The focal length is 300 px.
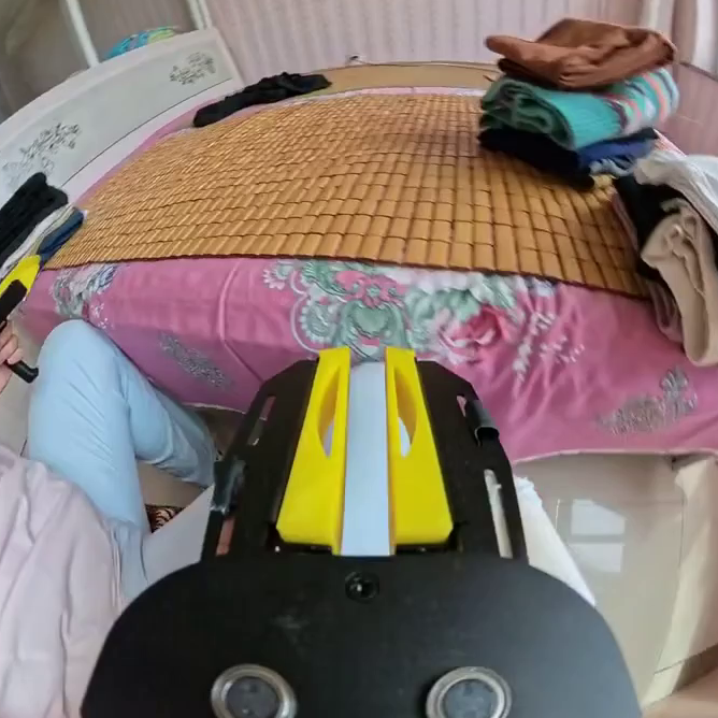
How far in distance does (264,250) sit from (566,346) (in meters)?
0.338

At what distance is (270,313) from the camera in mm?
309

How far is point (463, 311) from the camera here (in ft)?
0.853

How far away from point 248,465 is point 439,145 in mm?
565

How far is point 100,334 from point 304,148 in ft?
1.731

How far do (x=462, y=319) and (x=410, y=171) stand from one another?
0.275 meters

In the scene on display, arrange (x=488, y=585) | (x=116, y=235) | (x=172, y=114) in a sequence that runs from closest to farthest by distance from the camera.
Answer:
1. (x=488, y=585)
2. (x=116, y=235)
3. (x=172, y=114)

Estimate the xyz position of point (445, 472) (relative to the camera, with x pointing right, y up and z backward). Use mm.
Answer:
(21, -28, -70)

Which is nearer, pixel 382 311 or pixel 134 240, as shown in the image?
pixel 382 311

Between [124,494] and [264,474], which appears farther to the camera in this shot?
[124,494]

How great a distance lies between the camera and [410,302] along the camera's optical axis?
27.4 cm

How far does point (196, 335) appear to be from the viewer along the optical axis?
346 mm

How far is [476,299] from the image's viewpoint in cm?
25.9

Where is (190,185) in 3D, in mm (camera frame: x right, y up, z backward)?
(-356, 361, -516)

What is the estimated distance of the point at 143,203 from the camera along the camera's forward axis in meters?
0.524

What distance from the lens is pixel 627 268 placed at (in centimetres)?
24.3

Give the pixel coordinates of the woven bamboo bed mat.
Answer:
(362,178)

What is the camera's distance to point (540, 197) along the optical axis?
1.059 feet

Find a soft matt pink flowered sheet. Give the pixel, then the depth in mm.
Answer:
(448, 330), 262 mm
